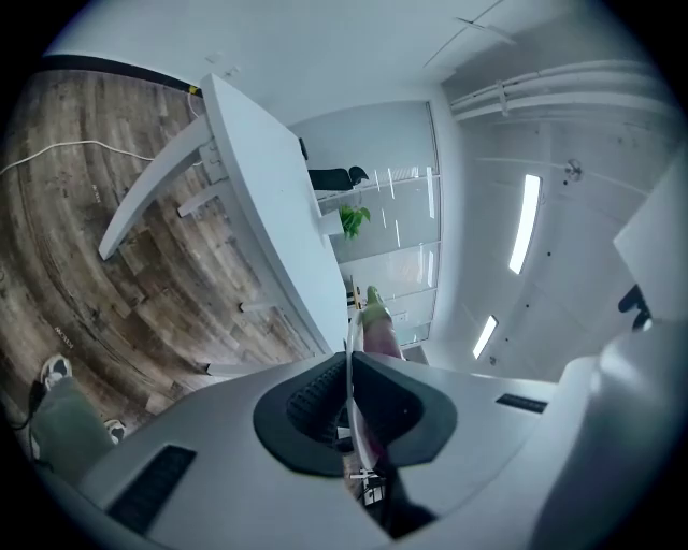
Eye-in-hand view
* **point (472, 326) distance from lens:** 3.06 m.
* **farther of point (390, 299) and point (421, 326):** Point (421, 326).
* **point (243, 149) or point (447, 164) in front:** Point (243, 149).
* **point (363, 252) z distance from camera:** 2.68 m.
* **point (441, 359) camera distance:** 3.52 m.
